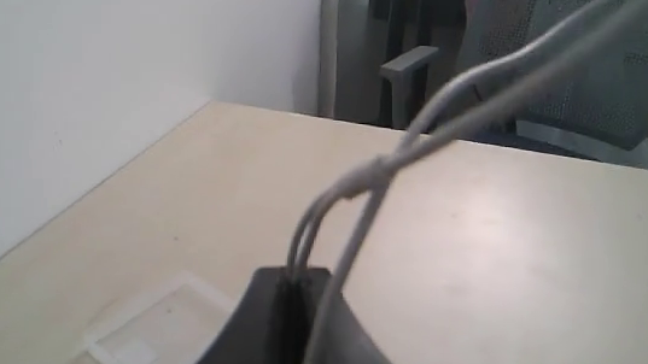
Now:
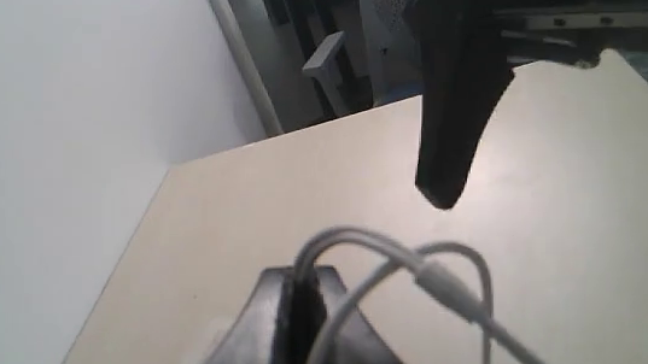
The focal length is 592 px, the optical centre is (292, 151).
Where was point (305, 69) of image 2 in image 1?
[384, 68]
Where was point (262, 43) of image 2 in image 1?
[350, 29]
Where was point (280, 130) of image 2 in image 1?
[332, 115]
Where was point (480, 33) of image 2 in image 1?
moved
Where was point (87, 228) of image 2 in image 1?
[105, 124]
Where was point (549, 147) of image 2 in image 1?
[605, 258]
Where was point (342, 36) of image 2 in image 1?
[434, 52]
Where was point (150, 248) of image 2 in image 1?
[156, 172]
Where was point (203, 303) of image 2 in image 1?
[182, 249]
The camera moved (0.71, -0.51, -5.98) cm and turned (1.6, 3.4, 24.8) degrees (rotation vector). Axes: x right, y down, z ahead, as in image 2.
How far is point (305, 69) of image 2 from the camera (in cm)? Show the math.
Match in image 1: (384, 68)
Lens distortion: small
With the camera's turn undone = (384, 68) rotated by (-1.6, -3.4, -24.8) degrees = (310, 62)
Parallax in y = 62 - 69 = -7 px, too small to triangulate
Estimated depth ~ 131.1 cm
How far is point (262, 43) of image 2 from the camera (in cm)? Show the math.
Match in image 1: (350, 29)
Lens distortion: small
With the camera's turn undone = (350, 29) rotated by (-1.6, -3.4, -24.8) degrees = (263, 40)
Parallax in y = 40 - 43 = -3 px, too small to triangulate
Estimated depth ~ 352.0 cm
